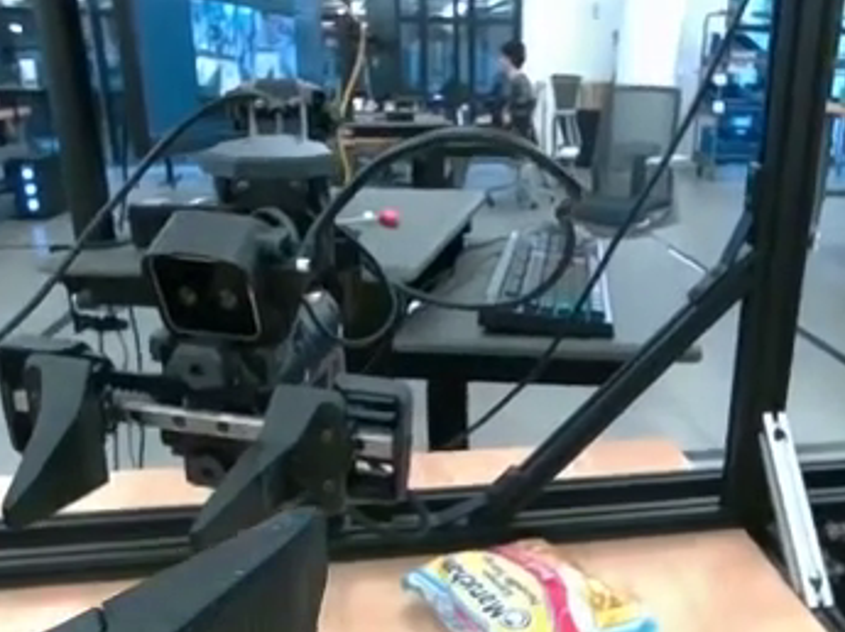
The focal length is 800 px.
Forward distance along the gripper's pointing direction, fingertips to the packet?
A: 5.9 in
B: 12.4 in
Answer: B
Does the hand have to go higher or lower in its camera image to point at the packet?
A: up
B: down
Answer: B
